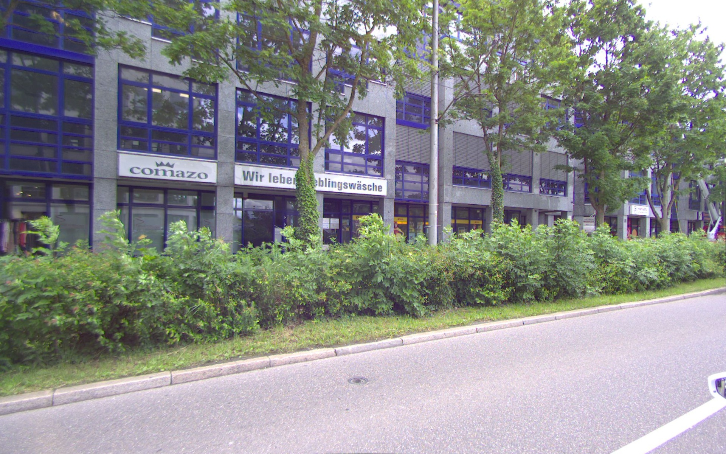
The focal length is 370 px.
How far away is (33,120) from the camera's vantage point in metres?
11.7

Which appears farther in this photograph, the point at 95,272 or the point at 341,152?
the point at 341,152

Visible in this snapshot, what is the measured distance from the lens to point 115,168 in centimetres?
1221

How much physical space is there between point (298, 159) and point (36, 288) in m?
8.08

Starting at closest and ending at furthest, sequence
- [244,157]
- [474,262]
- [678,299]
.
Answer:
[474,262] < [678,299] < [244,157]

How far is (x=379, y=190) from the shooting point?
57.2 feet

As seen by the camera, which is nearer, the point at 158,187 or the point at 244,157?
the point at 244,157

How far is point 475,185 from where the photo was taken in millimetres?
21005

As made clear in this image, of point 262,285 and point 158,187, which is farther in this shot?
point 158,187

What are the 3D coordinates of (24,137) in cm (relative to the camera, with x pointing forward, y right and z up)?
(1156, -1060, 273)

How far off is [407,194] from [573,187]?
1931 cm

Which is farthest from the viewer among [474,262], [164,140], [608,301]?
[164,140]

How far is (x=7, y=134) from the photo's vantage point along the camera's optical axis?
450 inches

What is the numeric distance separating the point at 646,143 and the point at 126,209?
1076 inches

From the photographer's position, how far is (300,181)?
11249 millimetres

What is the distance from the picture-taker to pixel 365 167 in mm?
17427

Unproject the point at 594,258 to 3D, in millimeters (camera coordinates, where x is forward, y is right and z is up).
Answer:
(9814, 6046, -725)

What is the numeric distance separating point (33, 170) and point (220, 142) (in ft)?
18.6

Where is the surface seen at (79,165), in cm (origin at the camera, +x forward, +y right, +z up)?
(1234, -947, 205)

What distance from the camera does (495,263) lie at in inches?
299

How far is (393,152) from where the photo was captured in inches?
736

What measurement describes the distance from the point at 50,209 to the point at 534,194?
24.6 m

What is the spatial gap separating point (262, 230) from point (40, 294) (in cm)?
1382
